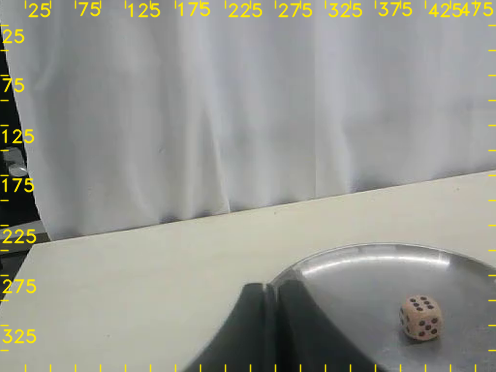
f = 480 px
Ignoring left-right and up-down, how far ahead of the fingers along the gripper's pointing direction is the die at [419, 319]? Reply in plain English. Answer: Close to 9.5 in.
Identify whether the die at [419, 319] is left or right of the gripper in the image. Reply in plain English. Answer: My answer: right.
